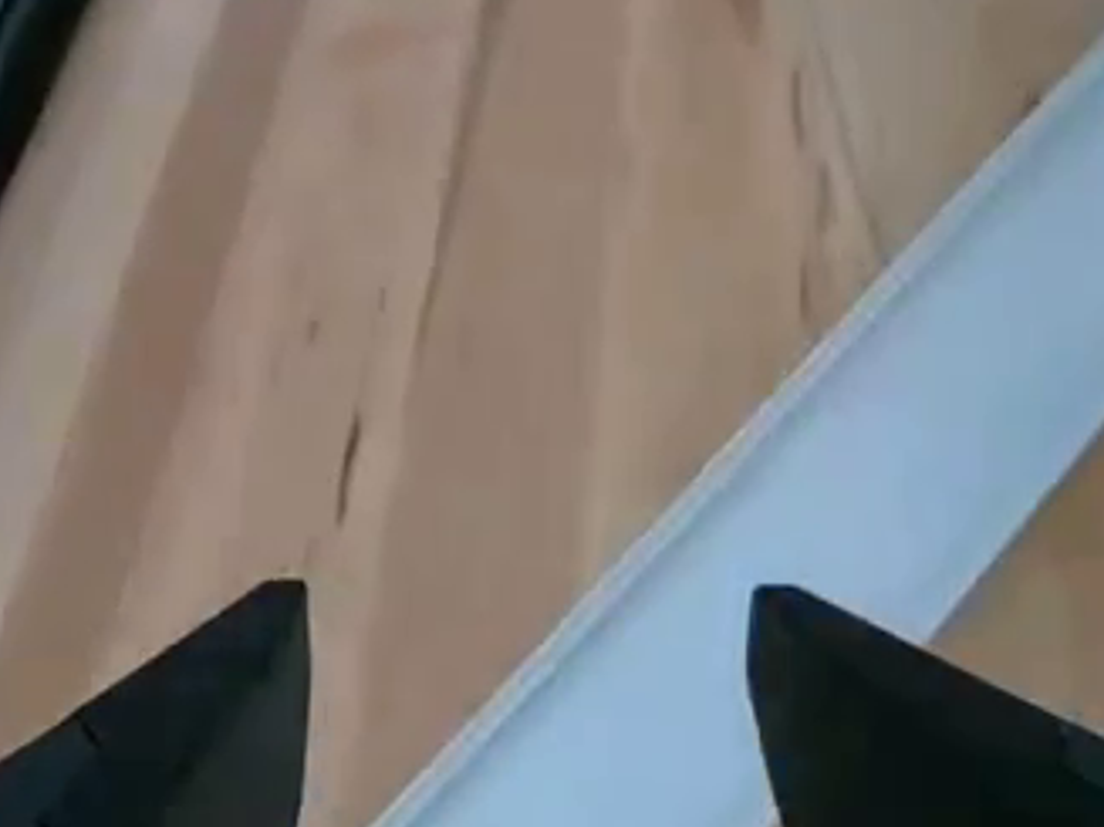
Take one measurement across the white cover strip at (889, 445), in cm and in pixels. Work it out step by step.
Real span ≈ 5.5 cm
Edge pixels: (803, 365), (1002, 549)
Apparent span = sqrt((1002 - 803)^2 + (549 - 365)^2) = 271 px
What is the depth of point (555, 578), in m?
0.23
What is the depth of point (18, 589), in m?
0.27
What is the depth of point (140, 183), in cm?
33.9
